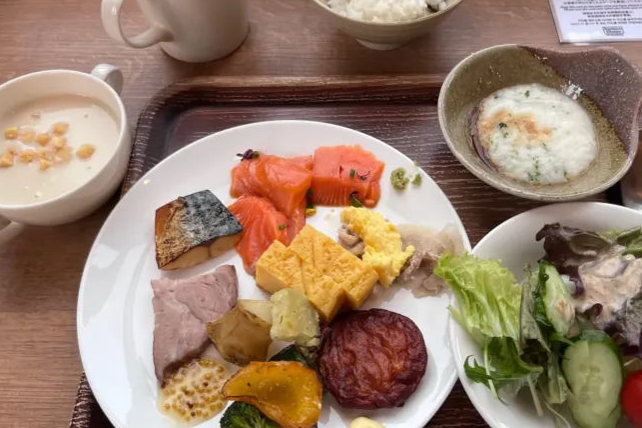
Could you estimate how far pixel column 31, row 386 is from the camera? Approximately 45.2cm.
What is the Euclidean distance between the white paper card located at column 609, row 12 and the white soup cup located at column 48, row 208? Close to 47.9cm.
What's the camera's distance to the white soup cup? Roughly 45.7cm from the viewpoint.
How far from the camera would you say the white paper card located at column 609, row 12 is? Somewhere near 61.9cm.
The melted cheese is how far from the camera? That's 50.8cm.
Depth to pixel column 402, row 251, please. 46.1cm.
